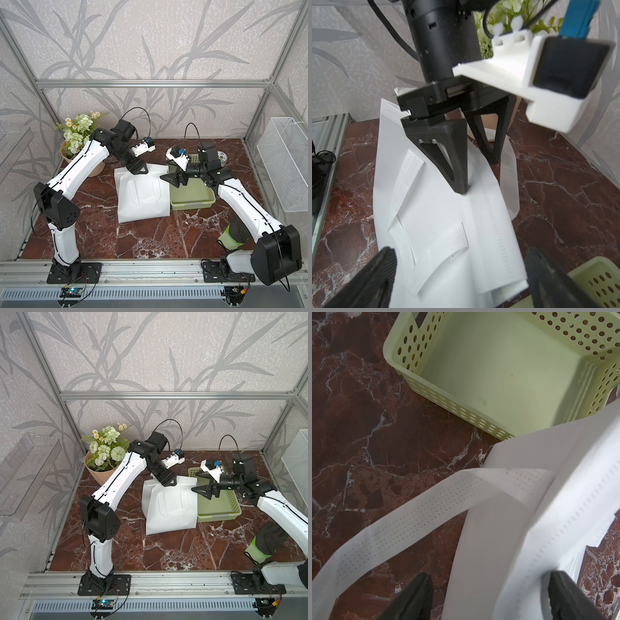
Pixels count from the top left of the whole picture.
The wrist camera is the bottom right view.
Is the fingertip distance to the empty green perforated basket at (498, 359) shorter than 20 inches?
Yes.

